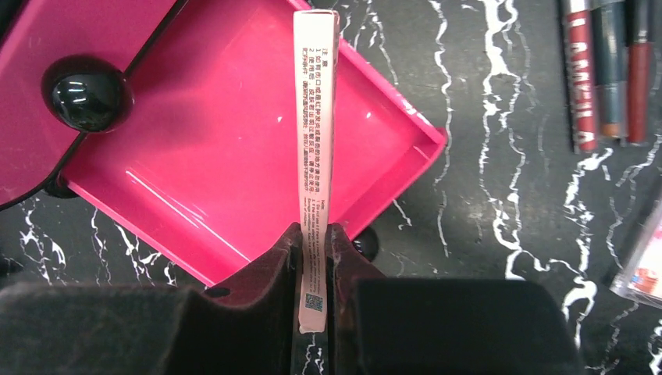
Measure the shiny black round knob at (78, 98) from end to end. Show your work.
Real span ≈ 2.9 cm
Endpoints: (59, 118), (111, 66)
Span in the image = √((111 − 59)² + (118 − 66)²) = 74 px
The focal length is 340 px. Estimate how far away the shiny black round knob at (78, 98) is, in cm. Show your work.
Distance = focal length × real span ÷ span in the image = 340 × 2.9 ÷ 74 = 13.3 cm
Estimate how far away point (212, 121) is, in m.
0.217
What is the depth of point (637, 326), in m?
0.256
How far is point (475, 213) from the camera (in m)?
0.263
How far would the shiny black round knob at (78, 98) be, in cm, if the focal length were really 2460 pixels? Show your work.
Distance = focal length × real span ÷ span in the image = 2460 × 2.9 ÷ 74 = 96.4 cm
